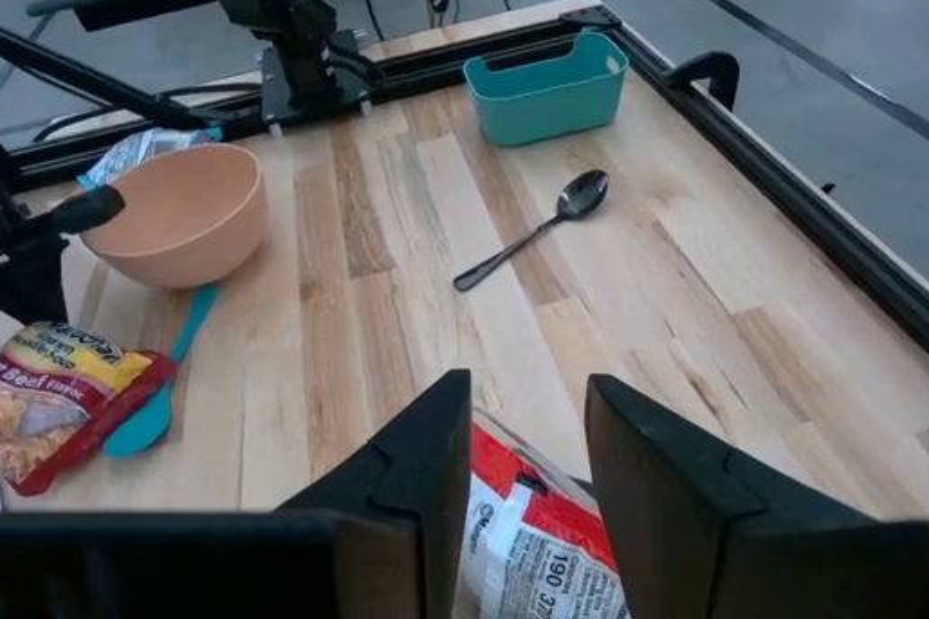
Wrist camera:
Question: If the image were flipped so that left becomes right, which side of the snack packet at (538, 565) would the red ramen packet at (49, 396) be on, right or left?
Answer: right

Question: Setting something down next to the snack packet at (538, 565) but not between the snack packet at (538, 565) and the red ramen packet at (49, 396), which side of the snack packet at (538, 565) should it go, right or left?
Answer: right

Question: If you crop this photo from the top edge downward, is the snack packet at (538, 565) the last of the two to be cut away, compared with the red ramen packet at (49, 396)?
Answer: yes

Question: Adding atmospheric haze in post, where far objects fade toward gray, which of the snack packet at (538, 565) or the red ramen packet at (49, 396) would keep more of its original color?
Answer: the snack packet

